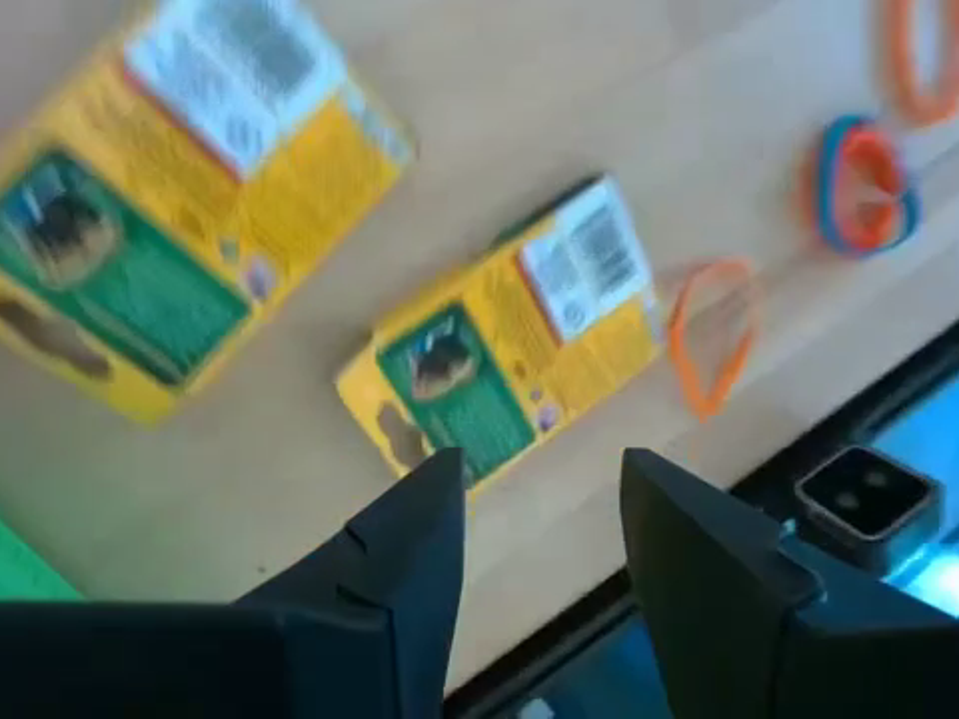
you're the gripper. is the small yellow-green cardboard box at (148, 216) less than 60 millimetres from your fingertips?

no

